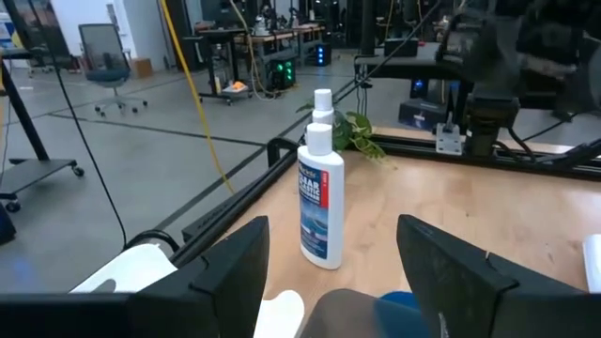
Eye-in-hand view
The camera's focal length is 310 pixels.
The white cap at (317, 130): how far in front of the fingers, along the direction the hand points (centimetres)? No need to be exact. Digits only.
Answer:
22
